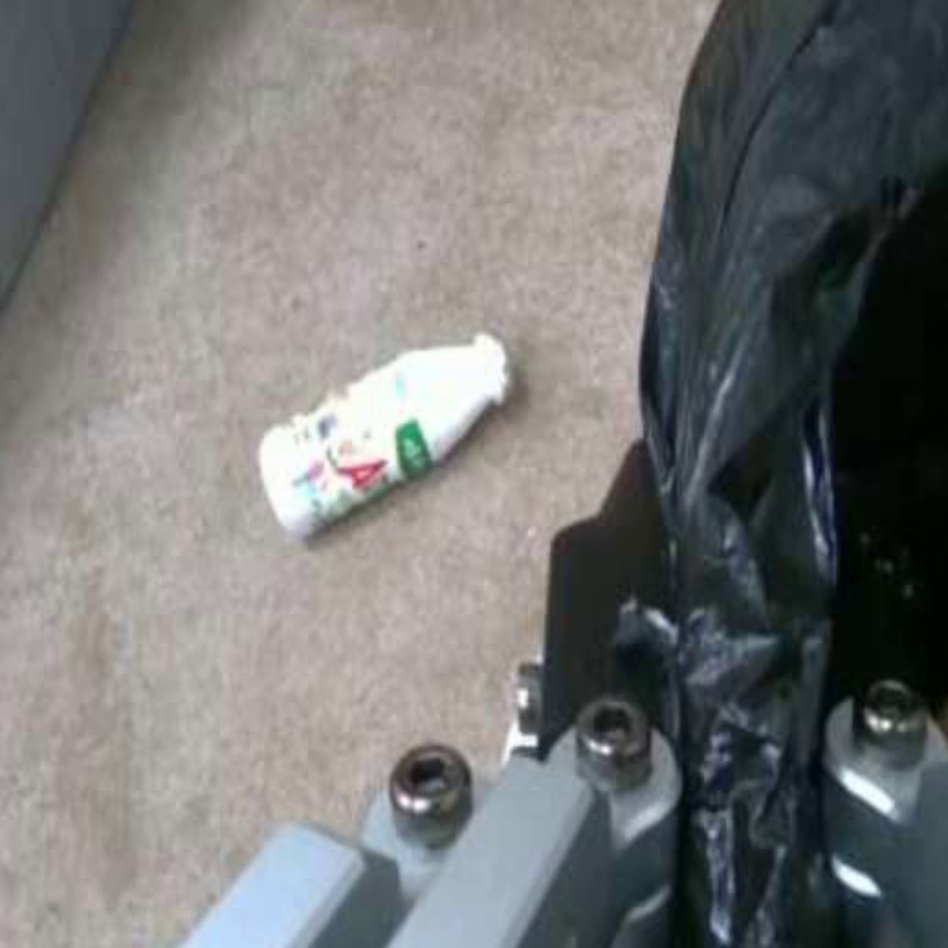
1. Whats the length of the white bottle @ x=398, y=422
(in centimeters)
Along its longest axis, the white bottle @ x=398, y=422 measures 14.4 centimeters.
